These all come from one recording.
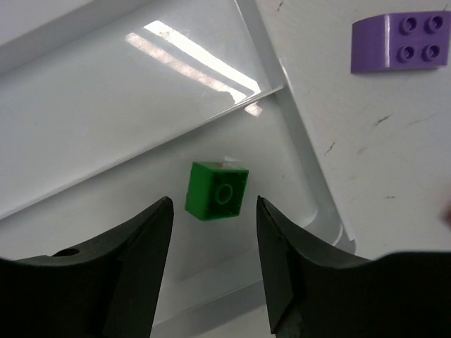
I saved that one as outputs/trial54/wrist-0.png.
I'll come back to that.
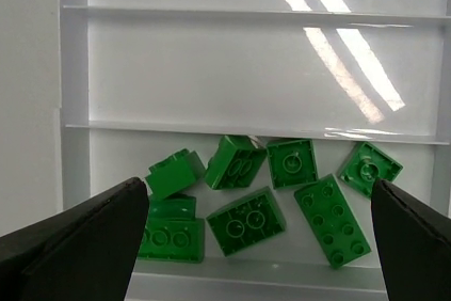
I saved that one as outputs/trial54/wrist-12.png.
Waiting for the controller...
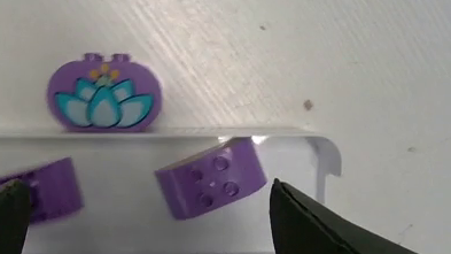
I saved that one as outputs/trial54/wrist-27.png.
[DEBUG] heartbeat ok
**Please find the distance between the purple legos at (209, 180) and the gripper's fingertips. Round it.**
5 inches

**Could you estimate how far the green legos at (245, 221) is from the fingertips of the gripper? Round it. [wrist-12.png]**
6 inches

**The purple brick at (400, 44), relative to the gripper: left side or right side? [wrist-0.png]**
right

